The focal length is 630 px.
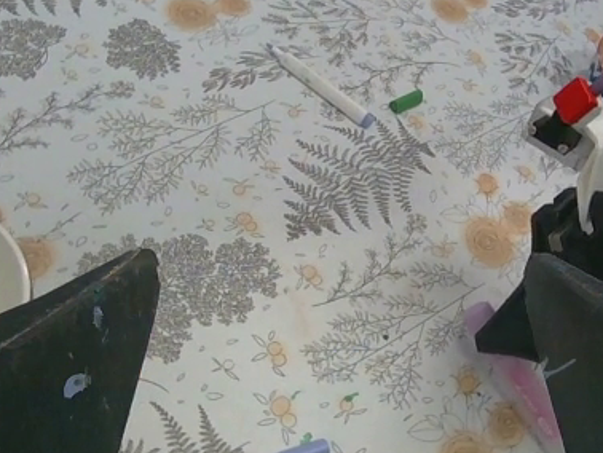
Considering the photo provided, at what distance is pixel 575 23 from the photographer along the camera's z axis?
659mm

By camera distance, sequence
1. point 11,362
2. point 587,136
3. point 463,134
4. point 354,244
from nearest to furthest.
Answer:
point 11,362, point 587,136, point 354,244, point 463,134

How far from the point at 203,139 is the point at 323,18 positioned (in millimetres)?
182

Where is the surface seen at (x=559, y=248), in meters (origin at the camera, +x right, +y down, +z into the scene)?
(0.136, 0.011, 0.322)

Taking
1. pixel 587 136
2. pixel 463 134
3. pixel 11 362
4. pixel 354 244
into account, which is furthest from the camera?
pixel 463 134

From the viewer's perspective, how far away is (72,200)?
0.429m

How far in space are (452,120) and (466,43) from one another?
0.345ft

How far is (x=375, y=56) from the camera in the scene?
1.837ft

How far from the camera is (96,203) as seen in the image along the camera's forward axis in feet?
1.418

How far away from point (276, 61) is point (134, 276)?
419 mm

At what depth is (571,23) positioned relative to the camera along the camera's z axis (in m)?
0.657

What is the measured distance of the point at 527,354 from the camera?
0.397 metres

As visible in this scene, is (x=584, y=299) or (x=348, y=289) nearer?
(x=584, y=299)

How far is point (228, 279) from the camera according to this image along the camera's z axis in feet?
1.405

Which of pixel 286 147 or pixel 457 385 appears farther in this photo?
pixel 286 147

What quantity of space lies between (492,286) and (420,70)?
0.701ft

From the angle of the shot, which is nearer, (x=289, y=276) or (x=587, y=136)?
(x=587, y=136)

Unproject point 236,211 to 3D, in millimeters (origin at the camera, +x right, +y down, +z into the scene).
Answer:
(-46, -11, 454)

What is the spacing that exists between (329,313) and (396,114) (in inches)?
7.70

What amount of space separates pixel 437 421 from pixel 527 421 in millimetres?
67

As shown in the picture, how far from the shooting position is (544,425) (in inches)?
16.83

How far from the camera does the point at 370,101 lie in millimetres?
534

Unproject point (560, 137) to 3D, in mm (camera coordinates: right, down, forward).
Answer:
(138, -47, 321)
